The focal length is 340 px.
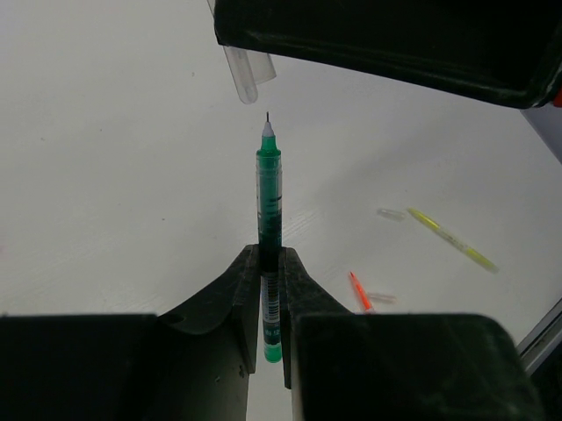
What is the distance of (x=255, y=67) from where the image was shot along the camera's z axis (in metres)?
0.108

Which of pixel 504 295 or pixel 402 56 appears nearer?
pixel 402 56

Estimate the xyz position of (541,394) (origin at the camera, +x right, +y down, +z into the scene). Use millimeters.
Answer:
(312, 217, 412)

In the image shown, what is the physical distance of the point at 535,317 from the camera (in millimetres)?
447

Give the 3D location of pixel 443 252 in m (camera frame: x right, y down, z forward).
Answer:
(0.207, 0.047, 0.441)

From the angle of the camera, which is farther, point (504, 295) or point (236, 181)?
point (504, 295)

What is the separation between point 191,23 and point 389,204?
35.1 cm

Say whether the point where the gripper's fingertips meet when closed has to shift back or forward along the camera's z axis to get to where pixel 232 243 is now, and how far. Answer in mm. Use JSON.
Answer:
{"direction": "forward", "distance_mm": 226}

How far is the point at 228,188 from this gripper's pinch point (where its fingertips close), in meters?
0.255

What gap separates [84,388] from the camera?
30 millimetres

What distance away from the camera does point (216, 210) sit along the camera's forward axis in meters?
0.382

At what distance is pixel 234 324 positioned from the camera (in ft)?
0.223

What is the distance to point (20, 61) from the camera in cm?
37.5

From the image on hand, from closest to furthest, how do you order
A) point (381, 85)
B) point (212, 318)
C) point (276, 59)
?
point (212, 318) → point (276, 59) → point (381, 85)

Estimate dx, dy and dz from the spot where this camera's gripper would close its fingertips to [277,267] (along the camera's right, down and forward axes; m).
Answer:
(0.003, 0.007, 0.000)

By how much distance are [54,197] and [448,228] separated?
464 mm

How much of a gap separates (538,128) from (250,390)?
67.0 centimetres

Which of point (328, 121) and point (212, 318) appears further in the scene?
point (328, 121)

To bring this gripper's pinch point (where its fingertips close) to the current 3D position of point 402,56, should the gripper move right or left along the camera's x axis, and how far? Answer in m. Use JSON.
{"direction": "right", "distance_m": 0.036}

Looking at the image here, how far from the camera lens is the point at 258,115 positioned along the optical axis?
432 mm

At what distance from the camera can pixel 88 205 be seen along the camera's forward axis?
1.146ft

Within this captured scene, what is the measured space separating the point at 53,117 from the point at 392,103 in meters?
0.429

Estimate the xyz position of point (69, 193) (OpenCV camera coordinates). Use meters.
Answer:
(-0.219, -0.023, 0.348)

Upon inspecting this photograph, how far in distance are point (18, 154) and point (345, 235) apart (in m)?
0.361

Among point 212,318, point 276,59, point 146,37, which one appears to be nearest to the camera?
point 212,318

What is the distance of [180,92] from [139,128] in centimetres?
6.9

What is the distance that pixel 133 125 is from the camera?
387 mm
